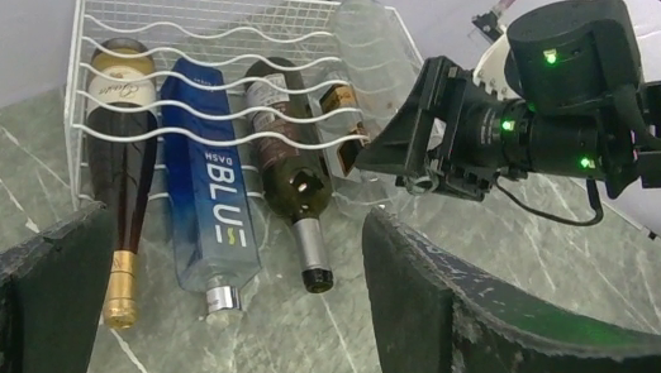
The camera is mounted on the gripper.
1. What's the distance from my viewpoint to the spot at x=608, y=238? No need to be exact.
~74 centimetres
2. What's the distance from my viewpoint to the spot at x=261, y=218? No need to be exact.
~60 centimetres
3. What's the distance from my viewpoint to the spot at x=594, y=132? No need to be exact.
~37 centimetres
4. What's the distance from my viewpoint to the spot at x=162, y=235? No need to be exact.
~55 centimetres
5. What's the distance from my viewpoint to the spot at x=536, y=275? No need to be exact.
~67 centimetres
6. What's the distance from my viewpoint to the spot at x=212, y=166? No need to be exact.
~53 centimetres
